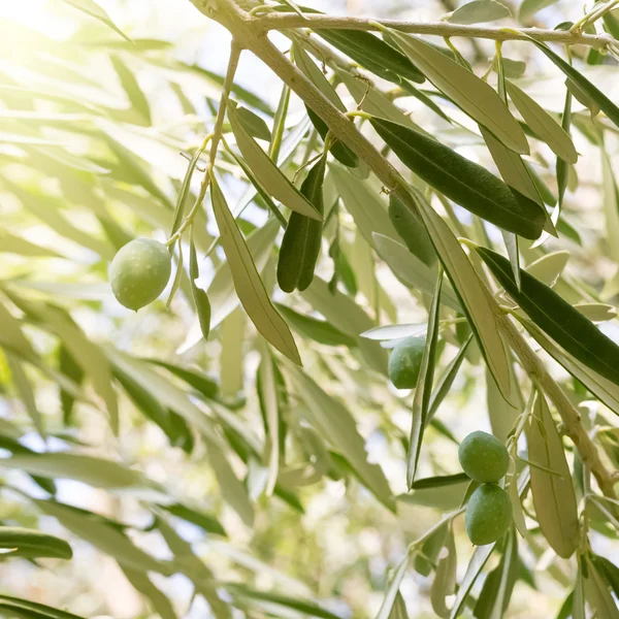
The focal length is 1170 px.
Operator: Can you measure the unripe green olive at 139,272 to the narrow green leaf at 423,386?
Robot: That's roughly 9 cm.
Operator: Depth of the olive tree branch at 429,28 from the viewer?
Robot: 32 cm or so.
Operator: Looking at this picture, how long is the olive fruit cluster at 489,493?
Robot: Estimated 3 cm.
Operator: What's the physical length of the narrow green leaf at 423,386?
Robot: That's around 6 cm.
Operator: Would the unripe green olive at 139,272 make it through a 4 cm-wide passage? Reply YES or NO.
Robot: YES.
